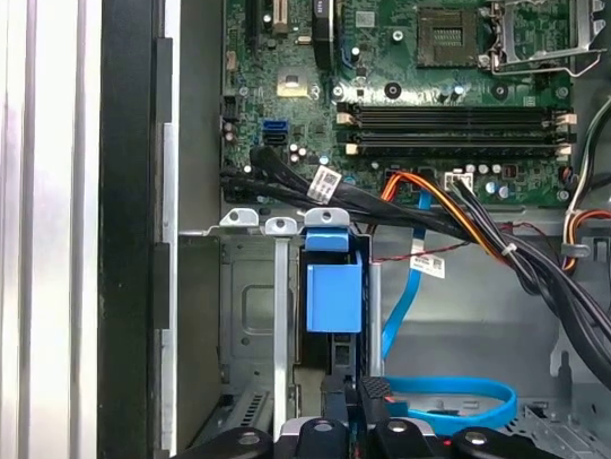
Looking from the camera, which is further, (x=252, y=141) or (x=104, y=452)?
(x=252, y=141)

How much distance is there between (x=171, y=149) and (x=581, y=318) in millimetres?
205

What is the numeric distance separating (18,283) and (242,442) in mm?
317

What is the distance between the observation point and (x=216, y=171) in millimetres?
304

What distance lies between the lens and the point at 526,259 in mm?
253

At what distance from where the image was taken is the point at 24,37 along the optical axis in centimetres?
35.2

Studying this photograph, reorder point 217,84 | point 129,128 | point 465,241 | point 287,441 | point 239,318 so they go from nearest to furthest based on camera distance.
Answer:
point 287,441
point 129,128
point 465,241
point 217,84
point 239,318

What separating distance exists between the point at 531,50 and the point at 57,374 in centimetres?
42.2

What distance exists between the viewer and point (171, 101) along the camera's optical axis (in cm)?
16.8

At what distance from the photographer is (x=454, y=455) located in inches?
4.23

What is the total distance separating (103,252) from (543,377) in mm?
309

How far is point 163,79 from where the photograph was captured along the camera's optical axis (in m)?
0.167

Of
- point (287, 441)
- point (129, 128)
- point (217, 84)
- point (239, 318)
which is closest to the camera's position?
point (287, 441)

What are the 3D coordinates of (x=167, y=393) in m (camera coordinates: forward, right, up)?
(0.169, -0.051, -0.061)

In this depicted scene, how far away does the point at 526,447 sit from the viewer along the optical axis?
0.337 feet

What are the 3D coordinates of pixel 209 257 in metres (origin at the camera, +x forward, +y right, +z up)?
(0.305, -0.064, -0.019)

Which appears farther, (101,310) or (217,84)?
(217,84)

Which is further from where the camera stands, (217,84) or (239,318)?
(239,318)

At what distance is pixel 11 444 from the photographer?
349 mm

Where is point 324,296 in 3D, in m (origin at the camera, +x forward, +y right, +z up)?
(0.173, 0.008, -0.026)

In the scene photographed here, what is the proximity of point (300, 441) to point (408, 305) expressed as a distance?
0.542 ft

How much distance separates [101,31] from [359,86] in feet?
0.624

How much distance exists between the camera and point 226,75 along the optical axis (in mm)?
319
